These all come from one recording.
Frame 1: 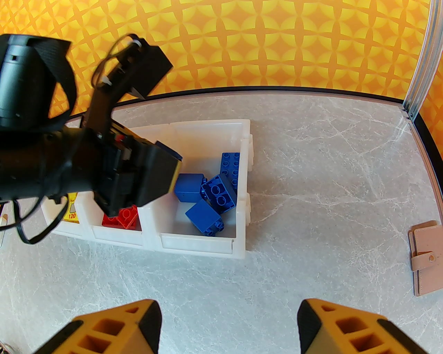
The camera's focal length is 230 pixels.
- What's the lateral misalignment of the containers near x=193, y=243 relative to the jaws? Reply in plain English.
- Approximately 1.5 inches to the left.
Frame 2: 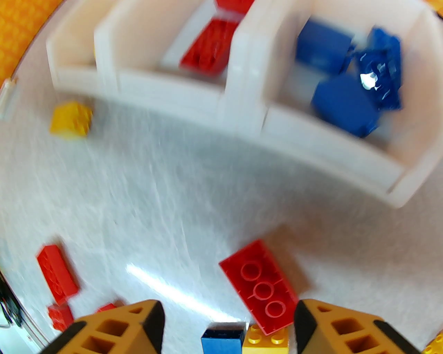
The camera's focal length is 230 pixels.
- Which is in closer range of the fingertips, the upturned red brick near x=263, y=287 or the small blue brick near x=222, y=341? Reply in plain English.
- Closer one's the upturned red brick.
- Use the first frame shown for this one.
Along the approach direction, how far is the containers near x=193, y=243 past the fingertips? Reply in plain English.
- The containers near x=193, y=243 is 6.3 inches ahead.
